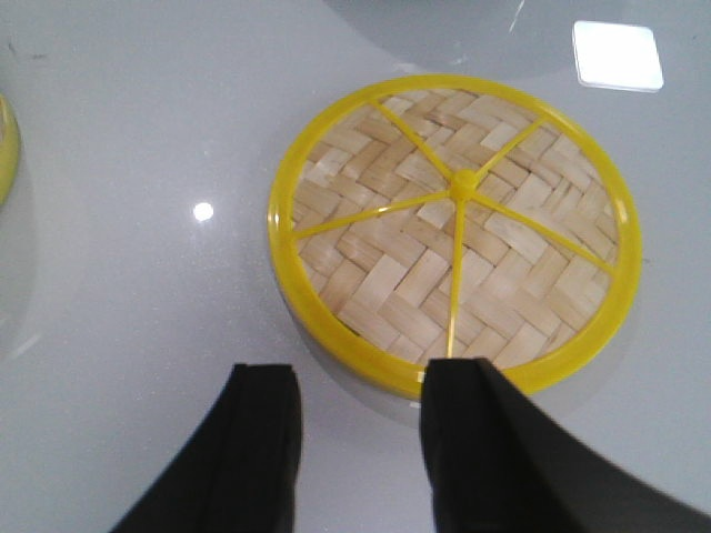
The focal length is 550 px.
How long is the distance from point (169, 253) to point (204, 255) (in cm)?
2.1

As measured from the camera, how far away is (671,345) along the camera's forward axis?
1.036 ft

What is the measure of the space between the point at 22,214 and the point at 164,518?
1.041ft

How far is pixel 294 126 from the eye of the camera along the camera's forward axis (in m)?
0.37

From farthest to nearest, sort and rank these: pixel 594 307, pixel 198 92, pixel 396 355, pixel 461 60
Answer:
1. pixel 461 60
2. pixel 198 92
3. pixel 594 307
4. pixel 396 355

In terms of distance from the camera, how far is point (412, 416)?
0.29 m

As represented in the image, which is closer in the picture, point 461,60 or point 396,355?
point 396,355

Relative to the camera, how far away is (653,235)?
1.142ft

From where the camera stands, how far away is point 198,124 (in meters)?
0.37

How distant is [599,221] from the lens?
32.2 centimetres

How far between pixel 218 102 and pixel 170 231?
10.3 cm

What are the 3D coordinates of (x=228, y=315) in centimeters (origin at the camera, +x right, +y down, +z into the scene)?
(-7.0, 3.5, 31.0)

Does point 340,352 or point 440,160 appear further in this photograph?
point 440,160

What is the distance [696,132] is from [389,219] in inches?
9.69

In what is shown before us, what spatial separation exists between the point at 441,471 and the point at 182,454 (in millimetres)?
40

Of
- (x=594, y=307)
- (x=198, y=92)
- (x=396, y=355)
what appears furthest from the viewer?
(x=198, y=92)

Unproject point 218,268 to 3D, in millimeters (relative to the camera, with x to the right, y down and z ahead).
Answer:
(-79, 8, 322)

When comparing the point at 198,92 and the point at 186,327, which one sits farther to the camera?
the point at 198,92

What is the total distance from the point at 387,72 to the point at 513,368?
0.758 ft

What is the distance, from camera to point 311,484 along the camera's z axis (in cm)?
27.2

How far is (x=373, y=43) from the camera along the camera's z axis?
0.41m

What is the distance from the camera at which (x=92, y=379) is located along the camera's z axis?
11.41 inches

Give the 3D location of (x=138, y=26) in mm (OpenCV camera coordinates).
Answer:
(-157, -167, 406)
